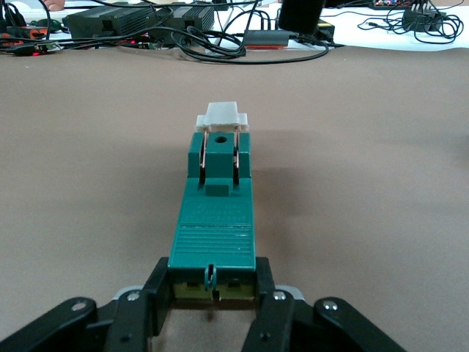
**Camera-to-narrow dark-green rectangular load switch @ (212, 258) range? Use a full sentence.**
From the viewpoint of this photo, the narrow dark-green rectangular load switch @ (212, 258) is 14.1 cm away.

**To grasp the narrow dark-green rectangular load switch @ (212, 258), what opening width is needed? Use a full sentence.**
The narrow dark-green rectangular load switch @ (212, 258) has a width of 4.2 cm.

